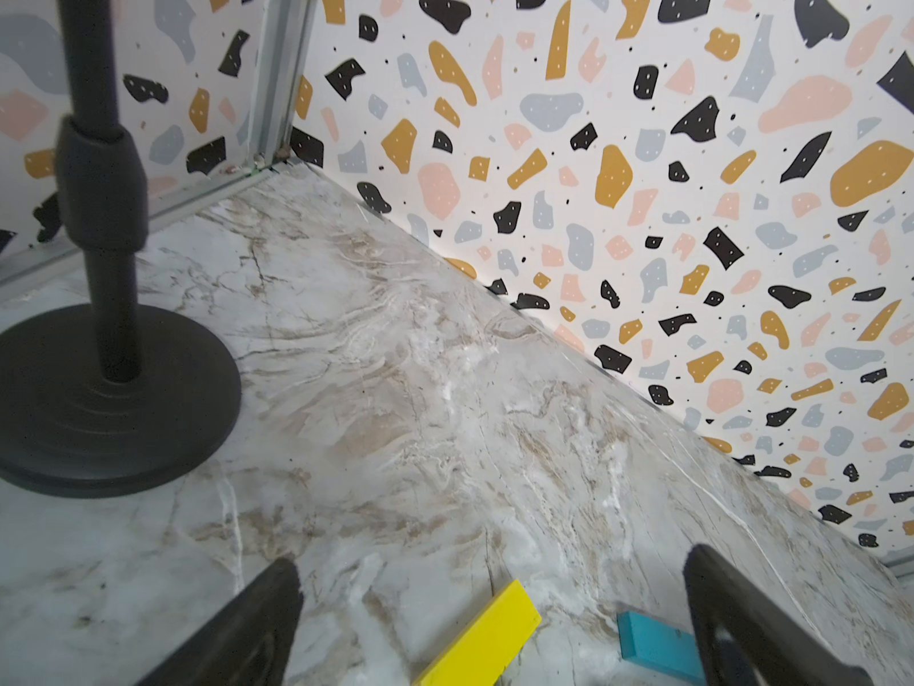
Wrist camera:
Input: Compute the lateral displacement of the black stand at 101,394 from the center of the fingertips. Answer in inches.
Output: left by 7.7
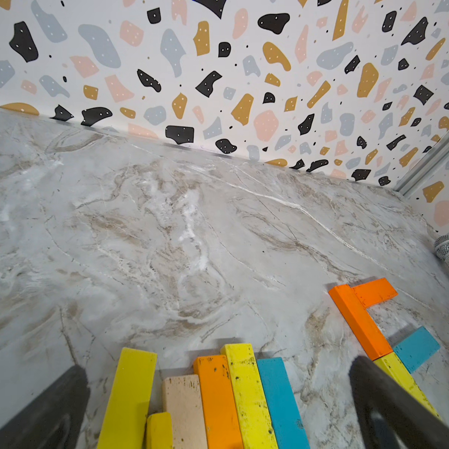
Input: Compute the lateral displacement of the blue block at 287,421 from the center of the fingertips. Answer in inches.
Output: right by 2.6
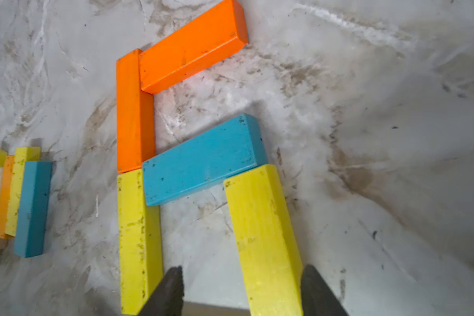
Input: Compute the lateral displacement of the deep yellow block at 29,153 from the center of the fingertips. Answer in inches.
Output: left by 9.3
